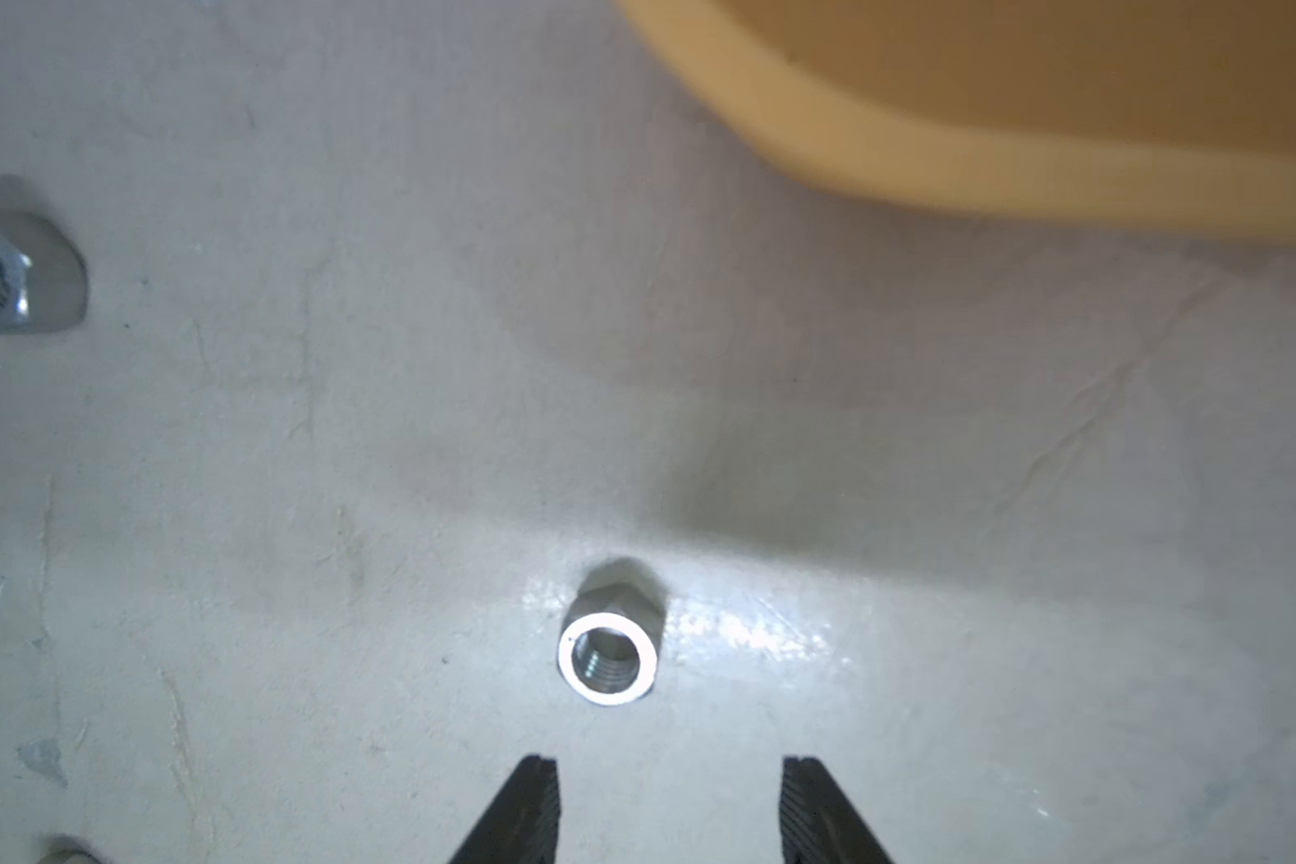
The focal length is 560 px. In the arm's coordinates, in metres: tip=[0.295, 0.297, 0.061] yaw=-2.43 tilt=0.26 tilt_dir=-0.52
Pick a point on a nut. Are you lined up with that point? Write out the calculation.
Nut: pixel (608, 657)
Going straight down, the gripper lands at: (689, 647)
Error right in the picture ≈ -0.020 m
Error up in the picture ≈ -0.001 m
Picture right, in the arm's axes = (cos(yaw), sin(yaw)) = (cos(-2.43), sin(-2.43)) = (-0.757, -0.653)
Picture up, in the arm's axes = (-sin(yaw), cos(yaw)) = (0.653, -0.757)
Move = error right · picture right + error up · picture up = -0.020 · (-0.757, -0.653) + (-0.001) · (0.653, -0.757) = (0.014, 0.014) m
Goal = tip + move = (0.295, 0.297) + (0.014, 0.014) = (0.309, 0.311) m
Distance to move = √(0.014² + 0.014²) = 0.01980 m
Lined up (within 0.02 m)? 0.01980 < 0.02, so yes
